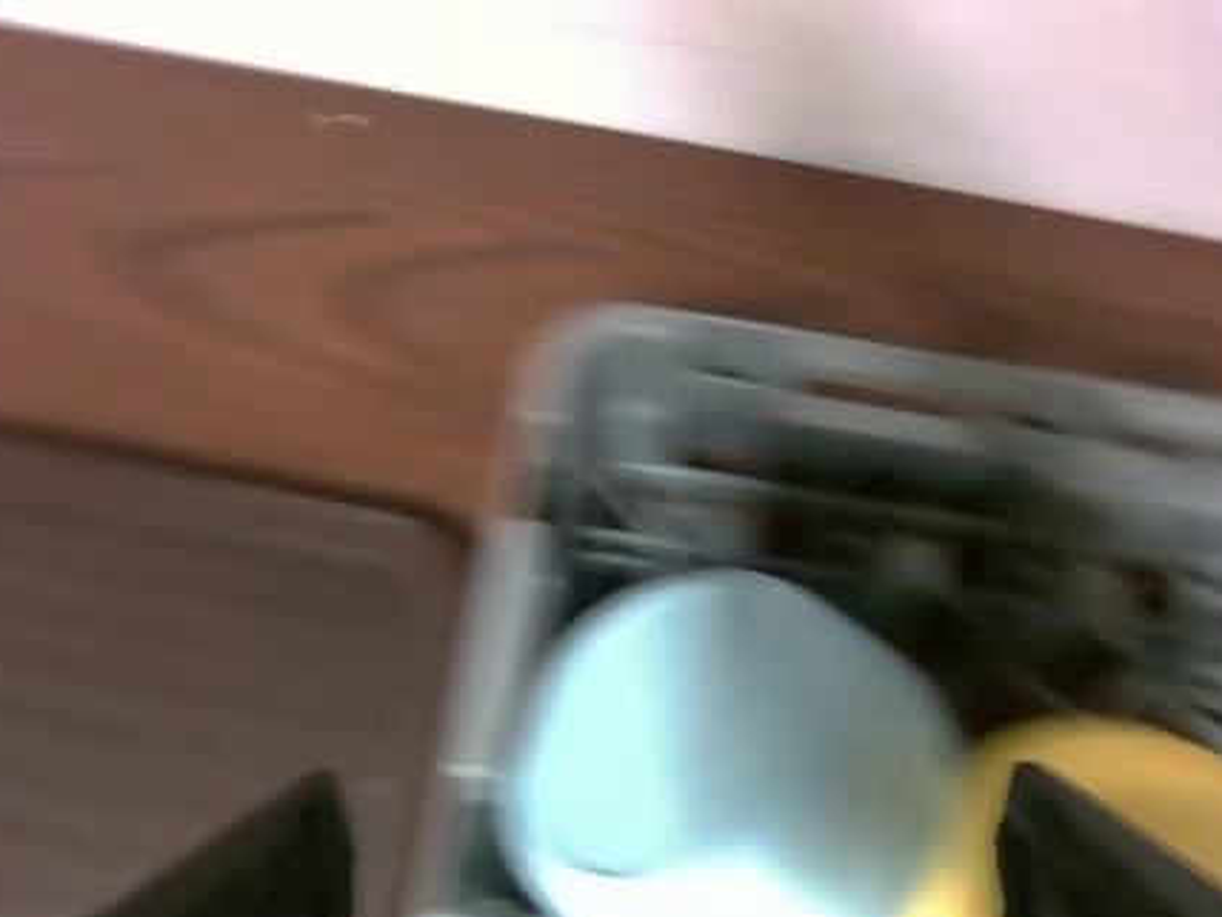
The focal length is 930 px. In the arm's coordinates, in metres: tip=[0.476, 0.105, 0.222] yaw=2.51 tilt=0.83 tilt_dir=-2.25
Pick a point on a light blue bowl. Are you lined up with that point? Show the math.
Light blue bowl: pixel (723, 787)
Going straight down, the gripper lands at: (631, 876)
Offset right in the picture ≈ 0.021 m
Offset up in the picture ≈ 0.019 m
Picture right, in the arm's axes = (cos(yaw), sin(yaw)) = (cos(2.51), sin(2.51)) = (-0.807, 0.590)
Picture up, in the arm's axes = (-sin(yaw), cos(yaw)) = (-0.590, -0.807)
Move = offset right × picture right + offset up × picture up = 0.021 × (-0.807, 0.590) + 0.019 × (-0.590, -0.807) = (-0.028, -0.003) m
Target = tip + move = (0.476, 0.105) + (-0.028, -0.003) = (0.448, 0.102) m
Distance to move = √((-0.028)² + (-0.003)²) = 0.028 m
Lined up (within 0.02 m)? 0.028 ≥ 0.02, so no
